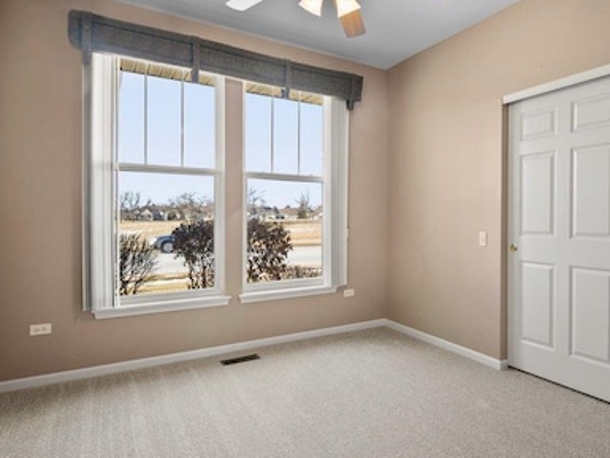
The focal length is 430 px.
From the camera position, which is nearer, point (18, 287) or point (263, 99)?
point (18, 287)

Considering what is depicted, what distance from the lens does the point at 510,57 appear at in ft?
10.4

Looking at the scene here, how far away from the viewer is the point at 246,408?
9.47ft

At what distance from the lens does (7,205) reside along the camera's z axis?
11.0ft

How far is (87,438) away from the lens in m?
2.62

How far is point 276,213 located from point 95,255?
152cm

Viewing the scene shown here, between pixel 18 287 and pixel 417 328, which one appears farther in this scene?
pixel 417 328

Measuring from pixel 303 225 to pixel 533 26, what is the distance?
2.69 meters

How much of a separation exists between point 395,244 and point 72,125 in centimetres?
303

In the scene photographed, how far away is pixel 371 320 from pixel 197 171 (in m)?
2.34

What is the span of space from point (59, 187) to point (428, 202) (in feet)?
9.91

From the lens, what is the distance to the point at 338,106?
4.44 m

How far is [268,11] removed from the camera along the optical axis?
3.54m

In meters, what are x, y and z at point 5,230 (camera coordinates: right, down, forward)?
(-1.98, 0.01, 3.35)

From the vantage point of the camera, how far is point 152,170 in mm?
3787

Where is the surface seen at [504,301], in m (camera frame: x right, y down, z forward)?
(1.63, 0.59, 3.30)

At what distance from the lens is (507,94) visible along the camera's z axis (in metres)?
3.19

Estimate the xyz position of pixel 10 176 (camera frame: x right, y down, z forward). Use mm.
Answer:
(-1957, -359, 3354)

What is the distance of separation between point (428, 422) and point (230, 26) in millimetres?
3488

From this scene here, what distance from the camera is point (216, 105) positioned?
3982 mm

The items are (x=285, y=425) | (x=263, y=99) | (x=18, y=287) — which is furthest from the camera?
(x=263, y=99)

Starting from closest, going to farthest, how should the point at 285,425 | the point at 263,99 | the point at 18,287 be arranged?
1. the point at 285,425
2. the point at 18,287
3. the point at 263,99

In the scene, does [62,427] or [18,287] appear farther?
[18,287]
